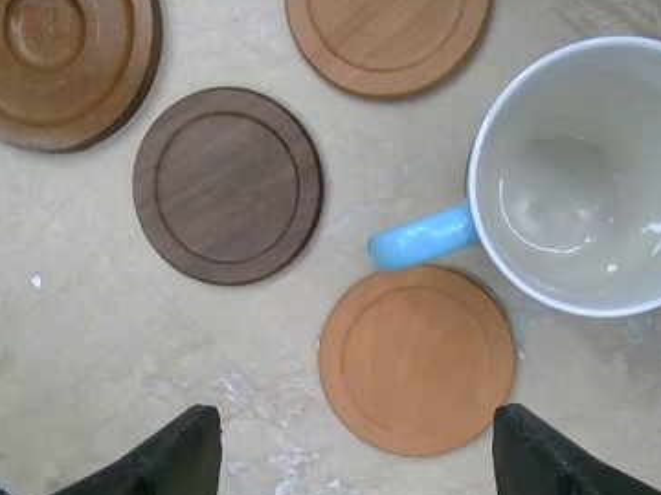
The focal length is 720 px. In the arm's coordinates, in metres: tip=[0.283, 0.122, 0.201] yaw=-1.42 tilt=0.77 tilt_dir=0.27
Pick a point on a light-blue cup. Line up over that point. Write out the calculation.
Light-blue cup: at (612, 165)
Where the gripper would land: (407, 322)
Gap right in the image ≈ 0.087 m
Gap up in the image ≈ 0.069 m
Image right, in the arm's axes = (cos(yaw), sin(yaw)) = (cos(-1.42), sin(-1.42)) = (0.150, -0.989)
Image up, in the arm's axes = (-sin(yaw), cos(yaw)) = (0.989, 0.150)
Move = gap right * image right + gap up * image up = 0.087 * (0.150, -0.989) + 0.069 * (0.989, 0.150) = (0.081, -0.076) m
New position = tip + move = (0.283, 0.122) + (0.081, -0.076) = (0.364, 0.046) m
Distance to move = sqrt(0.081^2 + (-0.076)^2) = 0.111 m
Lined up already (within 0.02 m)? 0.111 >= 0.02, so no
